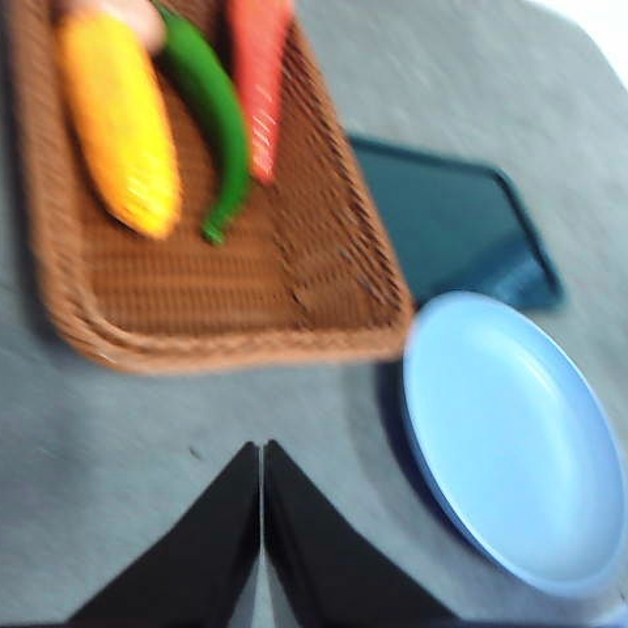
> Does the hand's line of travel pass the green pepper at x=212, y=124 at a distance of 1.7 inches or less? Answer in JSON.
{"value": false}
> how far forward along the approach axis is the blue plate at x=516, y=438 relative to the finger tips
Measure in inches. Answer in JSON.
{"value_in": 10.2}
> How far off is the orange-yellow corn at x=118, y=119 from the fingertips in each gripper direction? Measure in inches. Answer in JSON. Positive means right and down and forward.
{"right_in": -2.9, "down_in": -2.3, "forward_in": 8.4}
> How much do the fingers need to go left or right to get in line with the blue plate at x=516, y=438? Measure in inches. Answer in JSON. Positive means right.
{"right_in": 7.0}
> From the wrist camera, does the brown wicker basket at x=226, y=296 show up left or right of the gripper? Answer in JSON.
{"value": "left"}
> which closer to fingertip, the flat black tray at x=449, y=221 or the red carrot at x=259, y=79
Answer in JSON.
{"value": "red carrot"}
